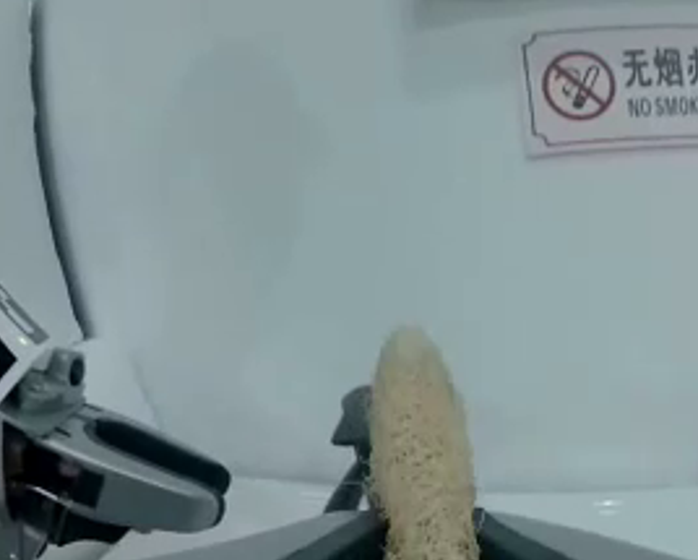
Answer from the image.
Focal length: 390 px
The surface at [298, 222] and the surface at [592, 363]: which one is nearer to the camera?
I'd say the surface at [592, 363].
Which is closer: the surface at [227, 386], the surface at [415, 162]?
The surface at [415, 162], I think.
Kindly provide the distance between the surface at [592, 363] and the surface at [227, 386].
Somewhere around 45.1 cm.
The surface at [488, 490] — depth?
Roughly 39.7 cm from the viewpoint.
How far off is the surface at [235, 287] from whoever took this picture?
Roughly 48.5 cm.
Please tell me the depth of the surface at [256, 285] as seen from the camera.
I'd estimate 47.3 cm.
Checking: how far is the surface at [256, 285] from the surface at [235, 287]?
Looks like 3.1 cm.
